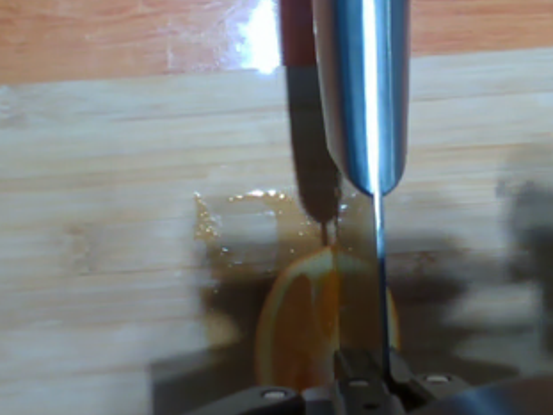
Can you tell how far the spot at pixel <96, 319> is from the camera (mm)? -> Approximately 304 millimetres.
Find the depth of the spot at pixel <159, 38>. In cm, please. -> Roughly 31.4 centimetres from the viewpoint.
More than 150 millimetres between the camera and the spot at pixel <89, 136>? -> yes
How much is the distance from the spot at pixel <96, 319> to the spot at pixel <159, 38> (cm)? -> About 11.2 centimetres apart.
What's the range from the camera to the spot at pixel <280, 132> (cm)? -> It's roughly 30.3 centimetres from the lens.
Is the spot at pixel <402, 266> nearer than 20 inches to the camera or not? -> yes
